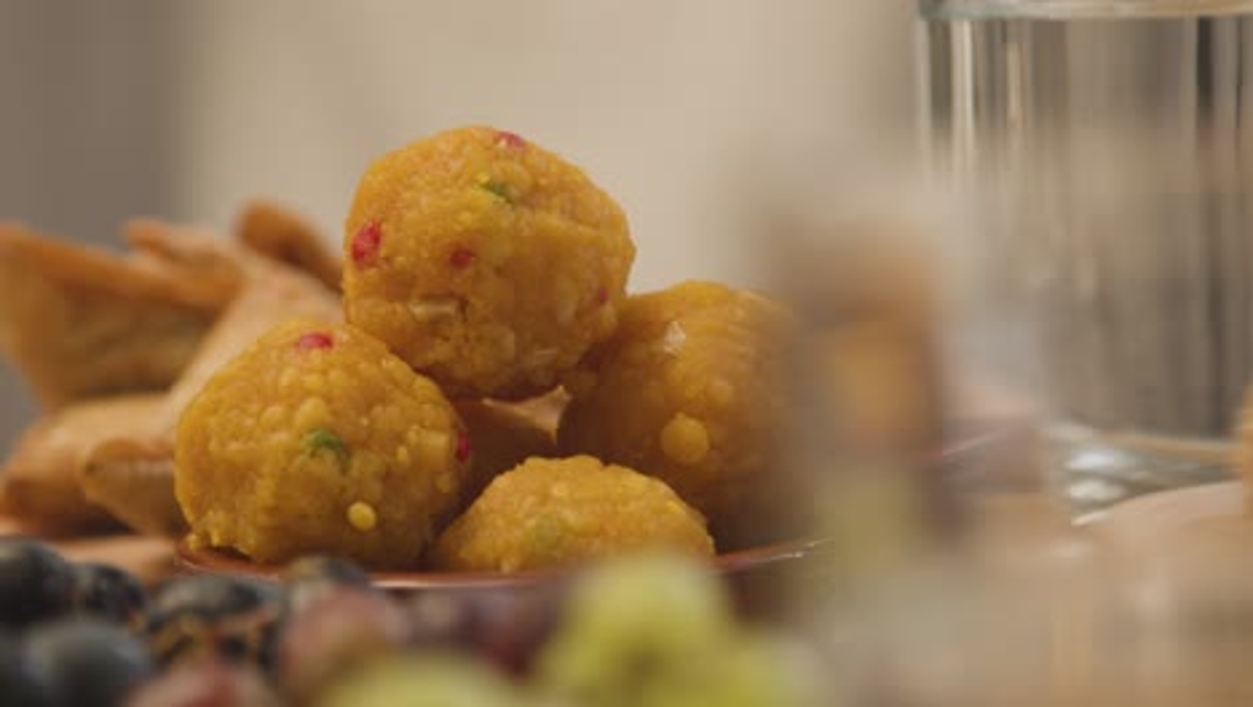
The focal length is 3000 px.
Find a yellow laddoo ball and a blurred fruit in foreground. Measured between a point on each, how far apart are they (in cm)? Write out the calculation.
Yellow laddoo ball: at (319, 451), depth ≈ 44.9 cm
Blurred fruit in foreground: at (212, 619), depth ≈ 37.2 cm
Offset in the image plane ≈ 1.9 cm
Depth offset = 44.9 - 37.2 = 7.7 cm
Straight-line distance = √(offset in the image plane² + depth offset²) = √(1.9² + 7.7²) = 7.9 cm
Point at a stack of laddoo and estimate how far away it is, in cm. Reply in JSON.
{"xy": [491, 389], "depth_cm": 47.2}
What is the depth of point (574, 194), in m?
0.466
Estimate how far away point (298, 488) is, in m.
0.450
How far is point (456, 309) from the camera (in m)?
0.461
